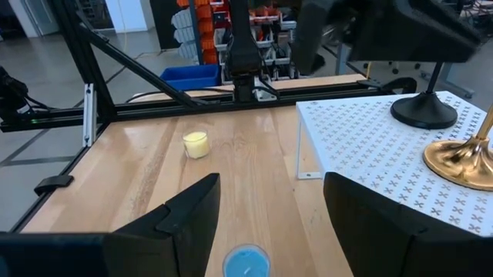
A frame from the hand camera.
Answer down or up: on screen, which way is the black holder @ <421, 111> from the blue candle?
up
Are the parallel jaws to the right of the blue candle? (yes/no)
yes
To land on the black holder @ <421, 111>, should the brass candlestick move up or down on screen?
up
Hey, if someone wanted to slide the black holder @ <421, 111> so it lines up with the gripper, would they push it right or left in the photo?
left
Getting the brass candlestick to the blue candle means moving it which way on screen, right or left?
left
